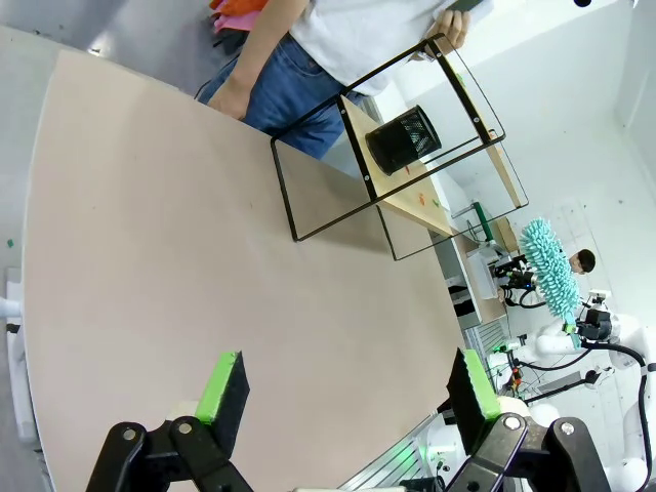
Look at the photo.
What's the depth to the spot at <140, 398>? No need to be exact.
30 cm.

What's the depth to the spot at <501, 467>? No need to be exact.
8 cm.

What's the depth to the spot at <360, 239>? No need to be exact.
86 cm.

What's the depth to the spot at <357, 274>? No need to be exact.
78 cm.

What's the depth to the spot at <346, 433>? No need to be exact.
54 cm.

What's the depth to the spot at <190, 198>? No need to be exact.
46 cm.

